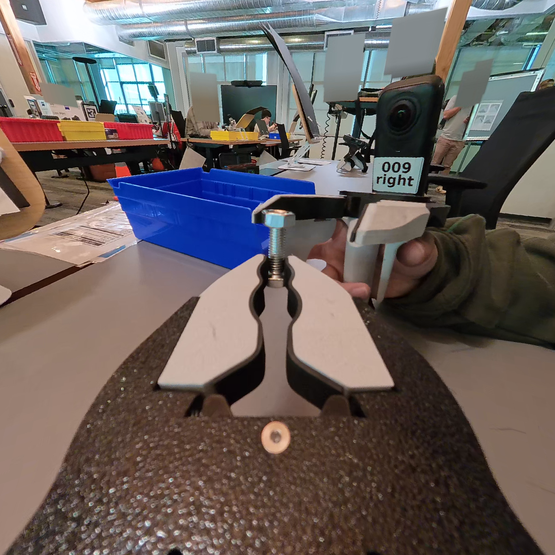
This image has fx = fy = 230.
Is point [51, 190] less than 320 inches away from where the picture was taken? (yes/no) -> Yes
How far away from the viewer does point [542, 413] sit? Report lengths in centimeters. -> I'd say 18.4 centimeters.
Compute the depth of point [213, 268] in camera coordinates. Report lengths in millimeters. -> 353 millimeters, roughly.
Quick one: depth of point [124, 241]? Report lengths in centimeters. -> I'd say 42.2 centimeters.
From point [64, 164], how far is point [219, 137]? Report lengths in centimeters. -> About 208.2 centimeters apart.
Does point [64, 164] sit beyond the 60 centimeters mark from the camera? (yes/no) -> Yes
